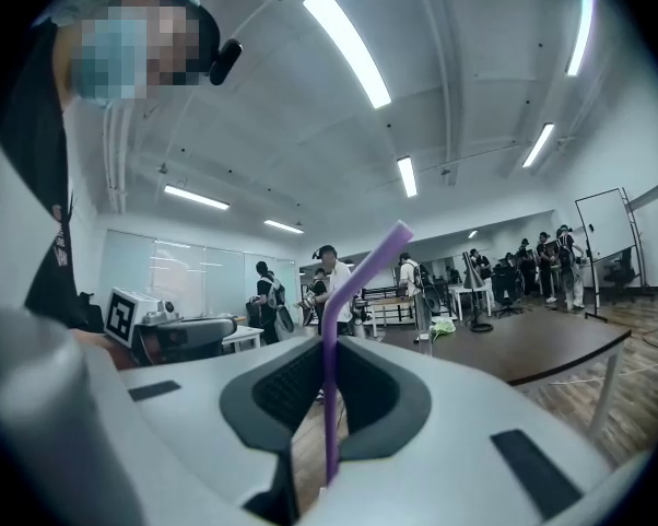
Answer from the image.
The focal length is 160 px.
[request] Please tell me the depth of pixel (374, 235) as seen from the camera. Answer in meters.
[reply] It's 4.71 metres away.
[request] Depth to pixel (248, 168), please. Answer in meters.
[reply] 3.04 metres, roughly.
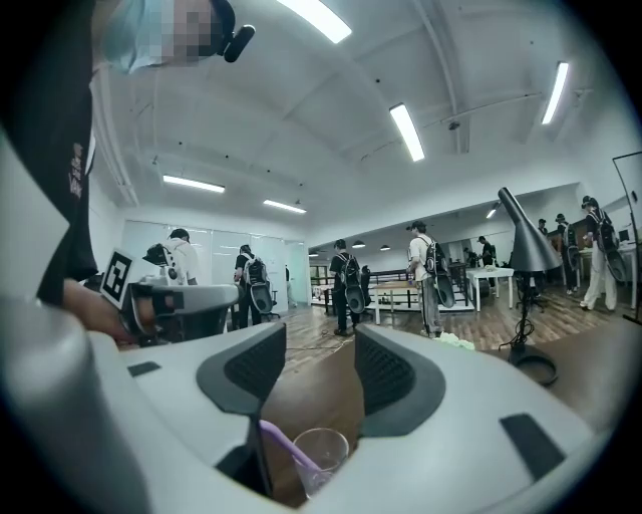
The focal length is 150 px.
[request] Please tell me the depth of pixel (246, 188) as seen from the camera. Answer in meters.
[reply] It's 3.88 metres away.
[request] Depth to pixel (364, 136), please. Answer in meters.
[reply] 2.54 metres, roughly.
